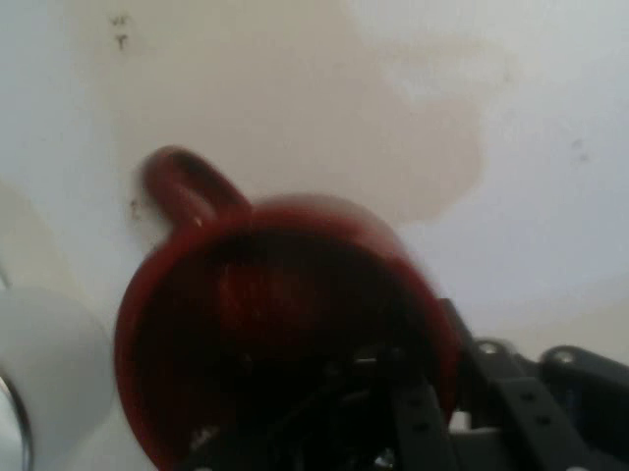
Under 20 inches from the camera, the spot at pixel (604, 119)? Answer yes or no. yes
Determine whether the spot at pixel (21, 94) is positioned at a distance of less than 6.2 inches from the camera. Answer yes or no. no
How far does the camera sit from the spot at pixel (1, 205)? 10.4 inches
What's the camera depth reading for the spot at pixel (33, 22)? 10.0 inches
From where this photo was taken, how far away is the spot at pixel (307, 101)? 9.8 inches
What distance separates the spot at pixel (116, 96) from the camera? 10.1 inches
